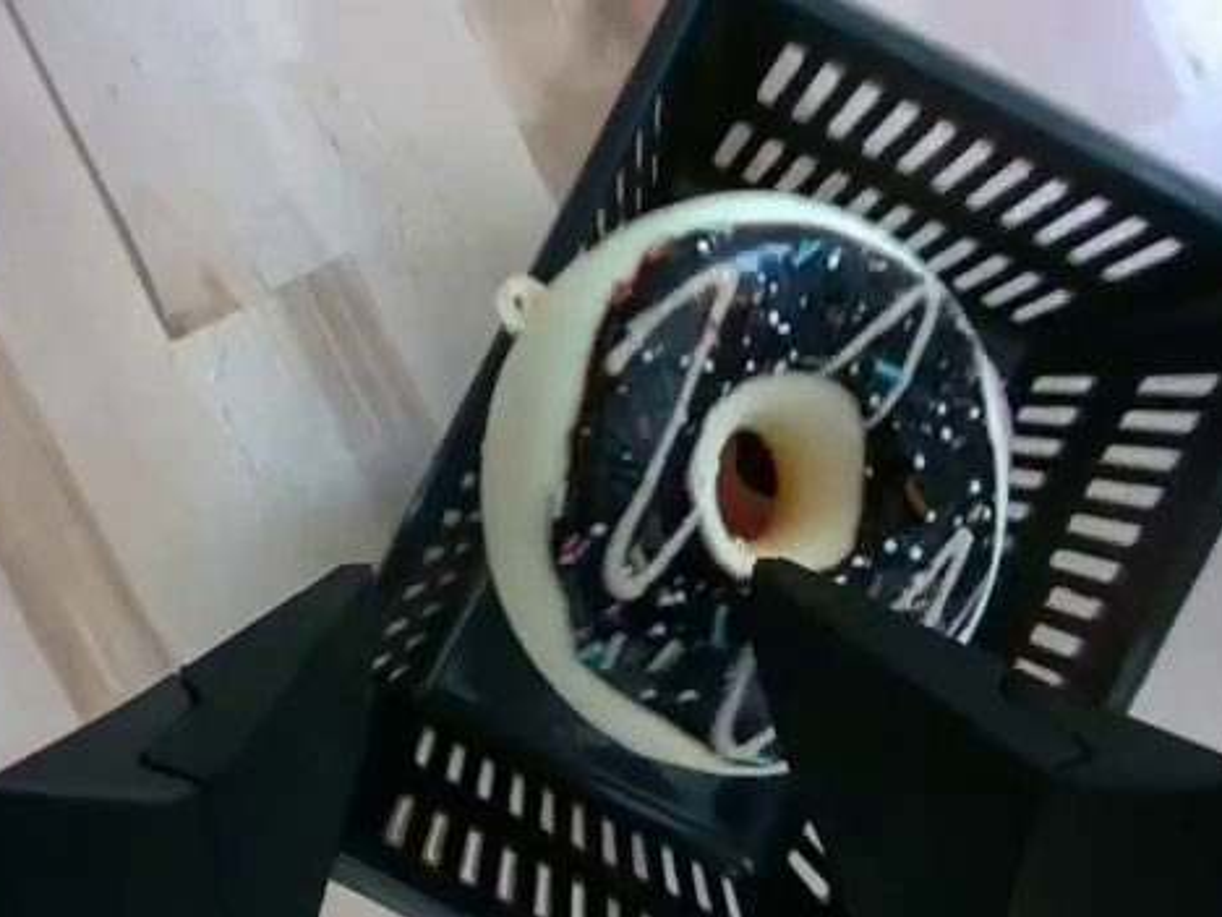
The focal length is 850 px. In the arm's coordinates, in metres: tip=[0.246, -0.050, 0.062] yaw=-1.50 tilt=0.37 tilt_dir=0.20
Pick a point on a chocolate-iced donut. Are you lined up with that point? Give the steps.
Chocolate-iced donut: pixel (742, 497)
Where the gripper would land: (582, 593)
Gap right in the image ~ 0.026 m
Gap up in the image ~ 0.013 m
Image right, in the arm's axes = (cos(yaw), sin(yaw)) = (cos(-1.50), sin(-1.50)) = (0.071, -0.997)
Image up, in the arm's axes = (-sin(yaw), cos(yaw)) = (0.997, 0.071)
Move = gap right * image right + gap up * image up = 0.026 * (0.071, -0.997) + 0.013 * (0.997, 0.071) = (0.015, -0.025) m
New position = tip + move = (0.246, -0.050) + (0.015, -0.025) = (0.261, -0.075) m
Distance to move = sqrt(0.015**2 + (-0.025)**2) = 0.029 m
Lined up (within 0.02 m)? 0.029 >= 0.02, so no
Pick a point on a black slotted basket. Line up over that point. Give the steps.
Black slotted basket: pixel (1084, 288)
Where the gripper would land: (582, 593)
Gap right in the image ~ 0.095 m
Gap up in the image ~ 0.050 m
Image right, in the arm's axes = (cos(yaw), sin(yaw)) = (cos(-1.50), sin(-1.50)) = (0.071, -0.997)
Image up, in the arm's axes = (-sin(yaw), cos(yaw)) = (0.997, 0.071)
Move = gap right * image right + gap up * image up = 0.095 * (0.071, -0.997) + 0.050 * (0.997, 0.071) = (0.057, -0.091) m
New position = tip + move = (0.246, -0.050) + (0.057, -0.091) = (0.303, -0.141) m
Distance to move = sqrt(0.057**2 + (-0.091)**2) = 0.107 m
Lined up to begin with (within 0.02 m)? 0.107 >= 0.02, so no
